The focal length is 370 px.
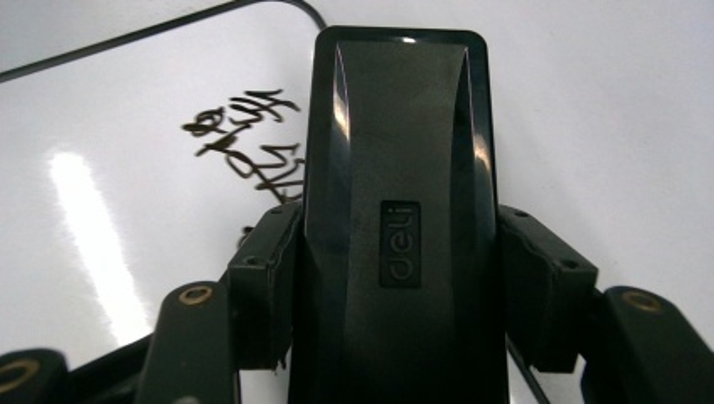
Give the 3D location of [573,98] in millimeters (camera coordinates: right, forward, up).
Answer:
(91, 153, 43)

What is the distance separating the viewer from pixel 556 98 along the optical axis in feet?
0.497

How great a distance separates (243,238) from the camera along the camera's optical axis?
4.48 inches

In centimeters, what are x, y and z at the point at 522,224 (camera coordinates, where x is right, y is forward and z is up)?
(3.6, 7.9, -0.5)

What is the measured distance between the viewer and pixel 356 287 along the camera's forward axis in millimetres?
74

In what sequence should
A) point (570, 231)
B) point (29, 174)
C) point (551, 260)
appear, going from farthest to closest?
1. point (570, 231)
2. point (29, 174)
3. point (551, 260)

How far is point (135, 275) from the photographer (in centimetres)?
10.7

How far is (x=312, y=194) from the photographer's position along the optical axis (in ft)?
0.257

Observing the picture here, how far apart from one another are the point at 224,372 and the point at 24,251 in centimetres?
9.8

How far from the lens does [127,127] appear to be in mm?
117

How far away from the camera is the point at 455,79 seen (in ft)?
0.273

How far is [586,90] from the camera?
0.155 meters

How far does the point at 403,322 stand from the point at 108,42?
5.24 inches

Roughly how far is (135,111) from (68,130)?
20mm

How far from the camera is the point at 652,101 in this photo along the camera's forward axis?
0.159m

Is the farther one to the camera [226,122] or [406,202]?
[226,122]

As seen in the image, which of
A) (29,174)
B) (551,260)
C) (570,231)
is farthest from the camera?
(570,231)

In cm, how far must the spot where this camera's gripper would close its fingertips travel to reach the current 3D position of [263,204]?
3.9

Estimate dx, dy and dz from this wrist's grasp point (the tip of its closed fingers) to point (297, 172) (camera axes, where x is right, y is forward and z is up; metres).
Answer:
(-0.028, 0.009, 0.016)

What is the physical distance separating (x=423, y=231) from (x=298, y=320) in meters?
0.032

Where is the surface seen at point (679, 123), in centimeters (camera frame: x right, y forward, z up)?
(14.1, 15.9, 3.4)

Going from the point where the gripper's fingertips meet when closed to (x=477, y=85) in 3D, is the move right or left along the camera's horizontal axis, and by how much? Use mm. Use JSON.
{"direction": "right", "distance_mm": 19}

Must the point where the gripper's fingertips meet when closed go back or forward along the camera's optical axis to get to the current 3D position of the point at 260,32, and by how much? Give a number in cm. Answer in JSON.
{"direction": "forward", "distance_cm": 2.1}

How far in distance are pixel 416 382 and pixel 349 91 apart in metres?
0.063

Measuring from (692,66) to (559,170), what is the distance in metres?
0.095

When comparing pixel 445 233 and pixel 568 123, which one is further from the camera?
pixel 568 123

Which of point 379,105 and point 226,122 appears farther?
point 226,122
